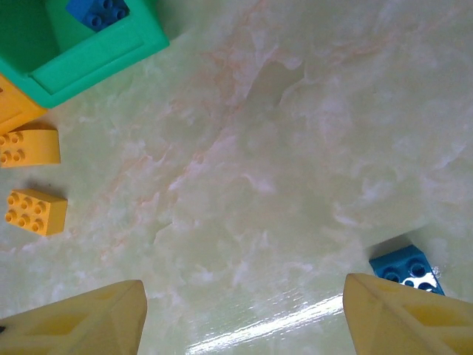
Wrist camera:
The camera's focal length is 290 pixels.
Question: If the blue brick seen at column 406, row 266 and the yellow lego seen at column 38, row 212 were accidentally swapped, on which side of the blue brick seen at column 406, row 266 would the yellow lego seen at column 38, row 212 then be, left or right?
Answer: Right

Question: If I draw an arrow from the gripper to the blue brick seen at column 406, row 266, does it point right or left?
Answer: Right

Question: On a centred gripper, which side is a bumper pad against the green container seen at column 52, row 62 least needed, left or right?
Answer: Right

